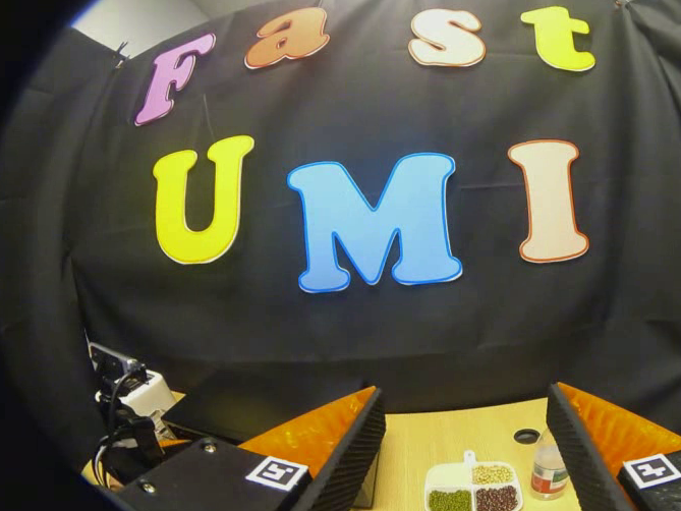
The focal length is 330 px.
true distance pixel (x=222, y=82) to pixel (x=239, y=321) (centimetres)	66.1
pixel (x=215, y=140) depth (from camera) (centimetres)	71.3
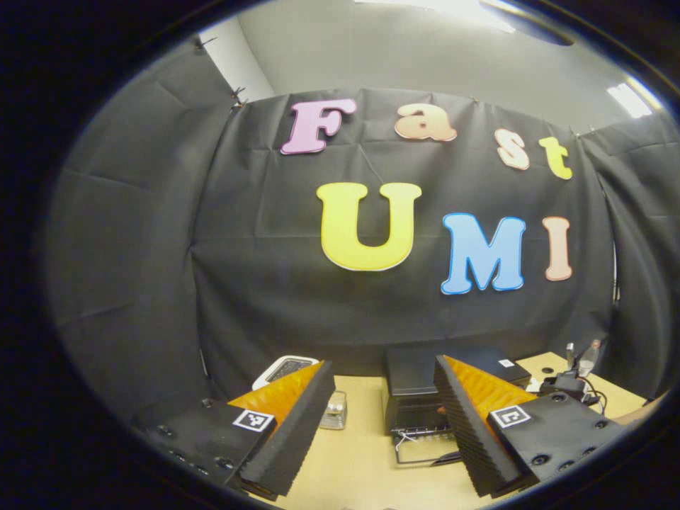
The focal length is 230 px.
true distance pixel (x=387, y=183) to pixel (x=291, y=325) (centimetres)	66.0
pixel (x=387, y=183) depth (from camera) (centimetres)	74.6
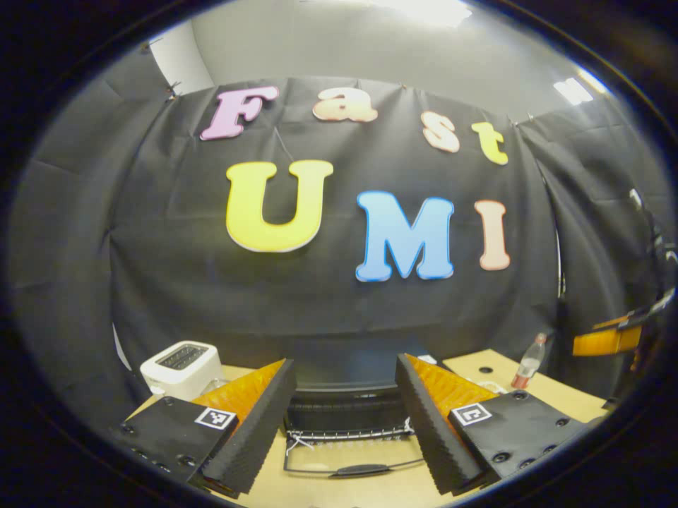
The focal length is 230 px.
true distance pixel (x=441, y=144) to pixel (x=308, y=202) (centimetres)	61.4
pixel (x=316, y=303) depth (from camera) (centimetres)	66.5
